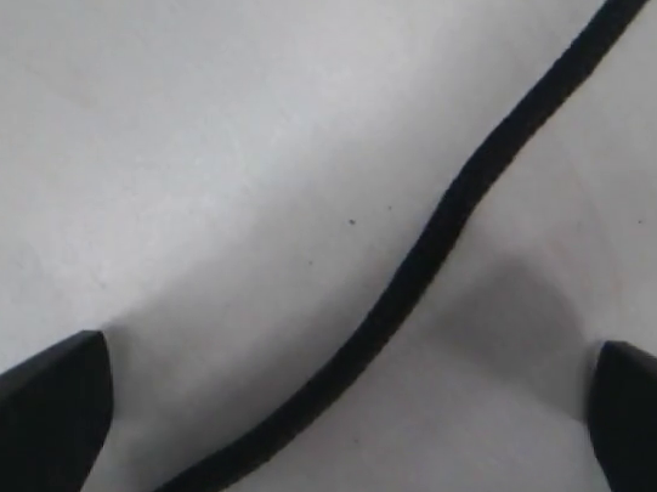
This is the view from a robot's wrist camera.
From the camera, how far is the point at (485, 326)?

roughly 4.9 inches

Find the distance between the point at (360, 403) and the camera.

roughly 5.0 inches

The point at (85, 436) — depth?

roughly 4.4 inches

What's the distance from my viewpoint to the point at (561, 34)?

roughly 4.6 inches

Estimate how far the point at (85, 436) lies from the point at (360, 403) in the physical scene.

roughly 2.1 inches

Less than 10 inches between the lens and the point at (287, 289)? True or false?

true

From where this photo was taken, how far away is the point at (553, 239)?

roughly 4.8 inches

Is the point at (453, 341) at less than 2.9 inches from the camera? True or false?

false

